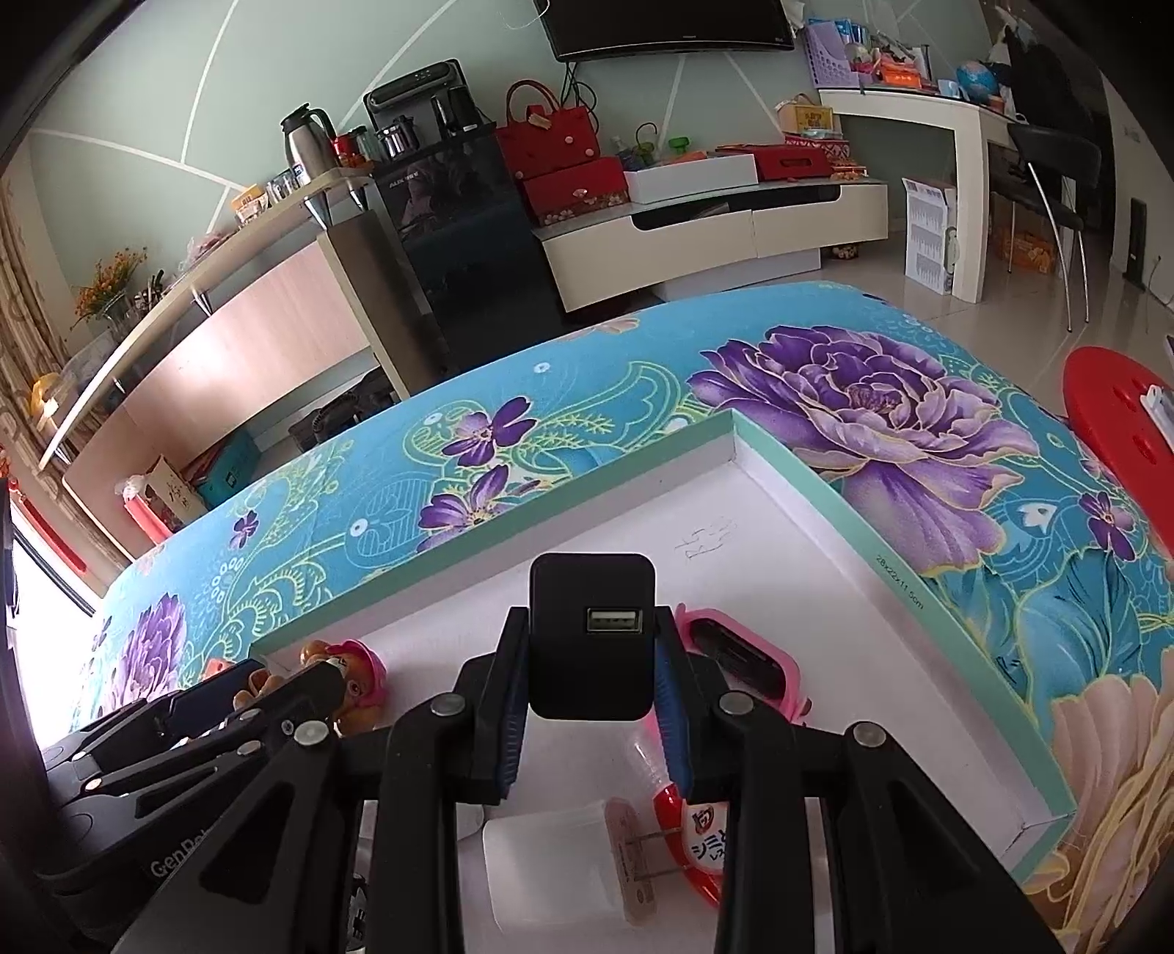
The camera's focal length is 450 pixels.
Operator: Please tell me the depth of the shallow white box located at 674,180 as seen from the camera. Round it. Reply in plain English.
Robot: Looks like 104 cm.
Operator: Tell me the distance from the camera to the black charger located at 593,604. Round it. Reply in plain English.
Robot: It's roughly 11 cm from the lens.
Operator: would the black charger located at 593,604 be more than 4.7 cm across
Robot: No
